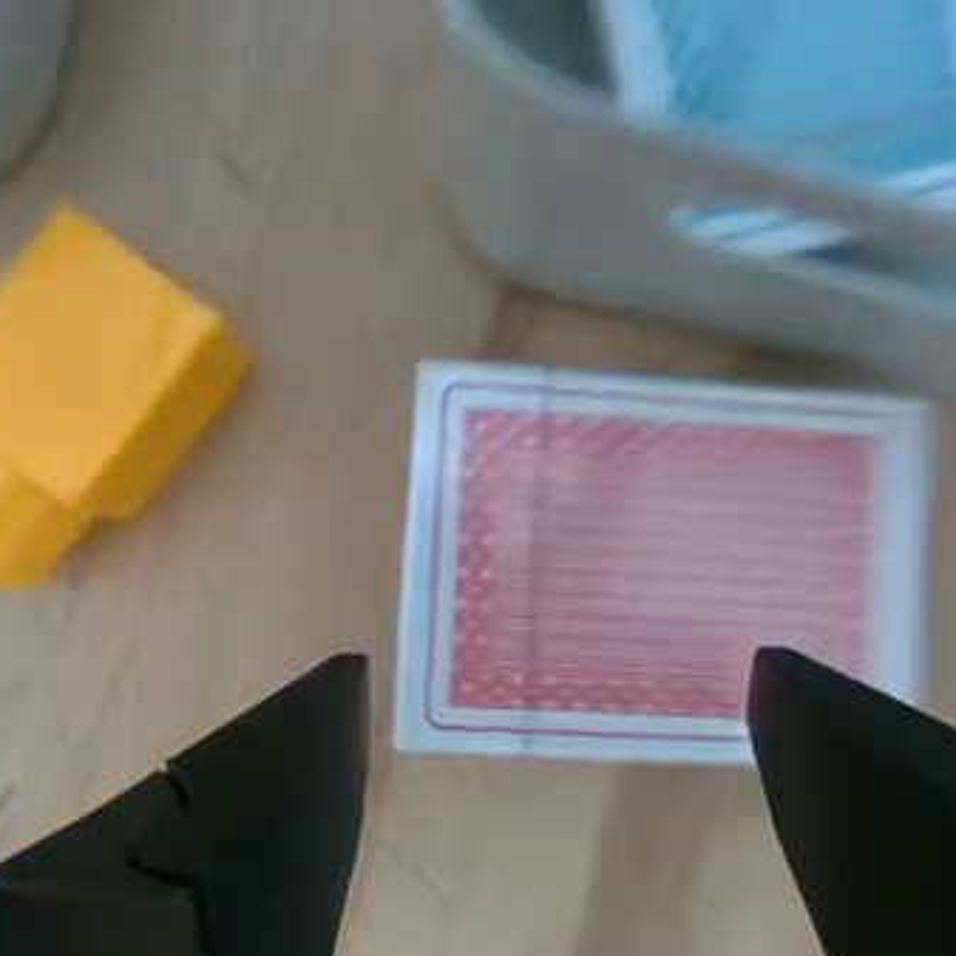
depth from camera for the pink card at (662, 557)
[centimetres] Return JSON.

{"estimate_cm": 15.9}

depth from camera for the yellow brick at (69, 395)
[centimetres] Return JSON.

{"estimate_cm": 13.8}

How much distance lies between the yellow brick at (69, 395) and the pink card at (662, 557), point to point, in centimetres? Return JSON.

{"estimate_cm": 9.9}

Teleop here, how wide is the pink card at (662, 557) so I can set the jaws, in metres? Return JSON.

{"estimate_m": 0.065}

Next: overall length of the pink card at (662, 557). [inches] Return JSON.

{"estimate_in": 3.7}

